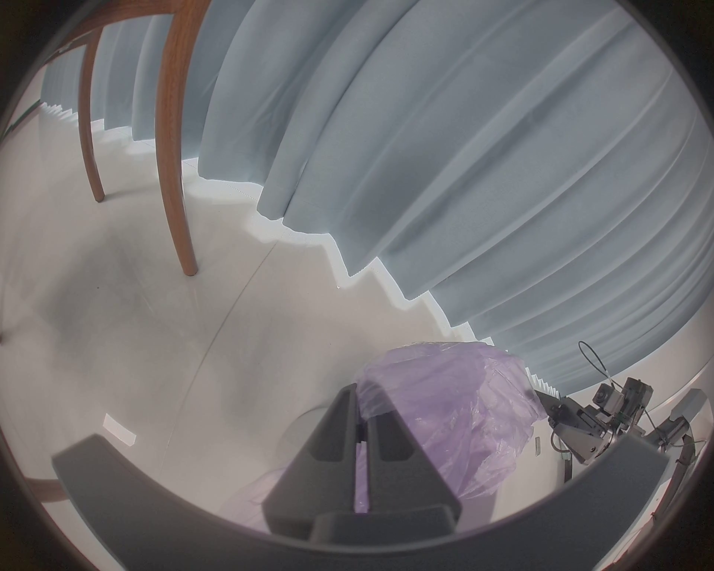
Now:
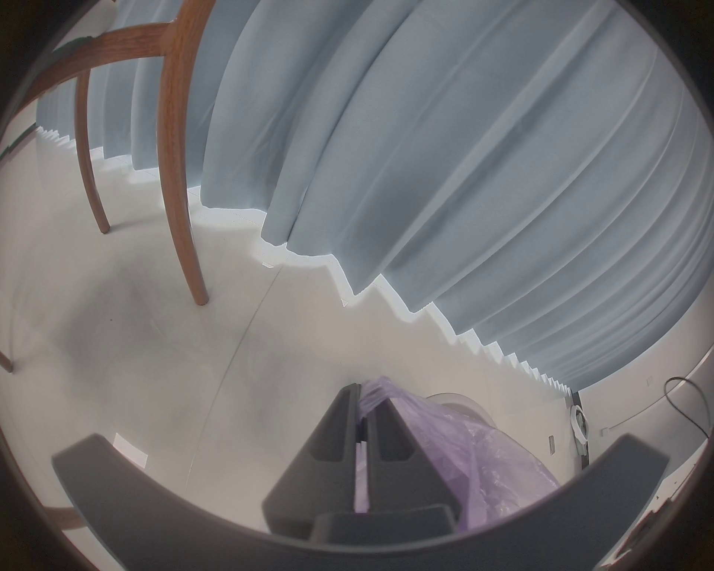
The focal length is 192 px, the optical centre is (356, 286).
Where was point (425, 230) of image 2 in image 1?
[426, 215]
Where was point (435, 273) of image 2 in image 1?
[434, 260]
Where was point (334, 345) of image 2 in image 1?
[325, 326]
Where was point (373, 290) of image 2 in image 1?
[369, 273]
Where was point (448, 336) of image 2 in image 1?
[442, 328]
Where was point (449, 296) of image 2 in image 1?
[446, 286]
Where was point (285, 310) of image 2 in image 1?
[276, 287]
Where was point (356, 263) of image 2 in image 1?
[353, 243]
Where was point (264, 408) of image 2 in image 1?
[248, 386]
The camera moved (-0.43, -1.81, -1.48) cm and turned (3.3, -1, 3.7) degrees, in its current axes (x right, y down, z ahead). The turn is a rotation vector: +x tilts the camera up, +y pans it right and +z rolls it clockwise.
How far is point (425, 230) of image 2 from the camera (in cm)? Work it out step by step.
Same point in image 1: (426, 215)
Lens distortion: small
With the camera's turn undone = (426, 215) rotated by (-3.3, 1, -3.7) degrees = (424, 223)
Disparity in y = 223 - 230 = -7 px, too small to triangulate
Estimated depth ≈ 46.0 cm
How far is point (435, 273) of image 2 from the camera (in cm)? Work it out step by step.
Same point in image 1: (434, 260)
Lens distortion: small
With the camera's turn undone = (434, 260) rotated by (-3.3, 1, -3.7) degrees = (436, 266)
Disparity in y = 266 - 273 = -7 px, too small to triangulate
Estimated depth ≈ 47.5 cm
